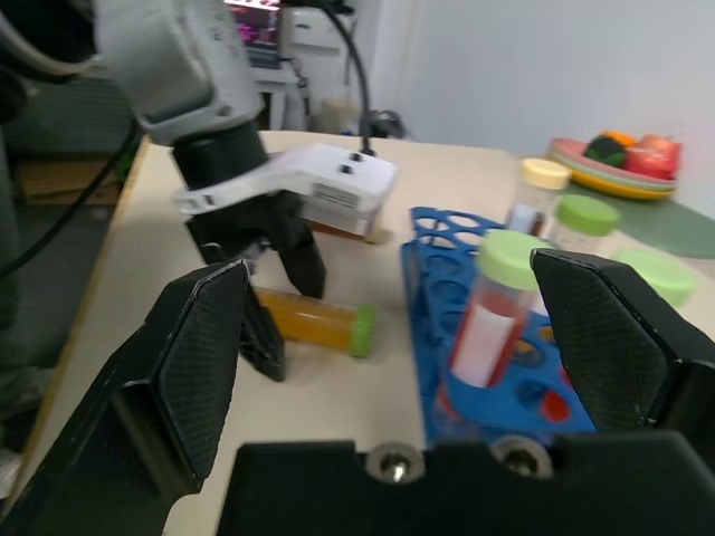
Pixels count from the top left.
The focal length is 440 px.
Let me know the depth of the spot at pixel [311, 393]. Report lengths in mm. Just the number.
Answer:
249
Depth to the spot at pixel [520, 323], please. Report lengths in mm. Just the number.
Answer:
192
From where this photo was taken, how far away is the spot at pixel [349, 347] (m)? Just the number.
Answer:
0.276
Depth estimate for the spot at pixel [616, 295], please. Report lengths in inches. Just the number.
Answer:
2.9
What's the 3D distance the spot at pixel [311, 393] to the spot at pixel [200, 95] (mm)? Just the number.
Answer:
164
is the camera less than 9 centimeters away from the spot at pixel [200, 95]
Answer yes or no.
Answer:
No
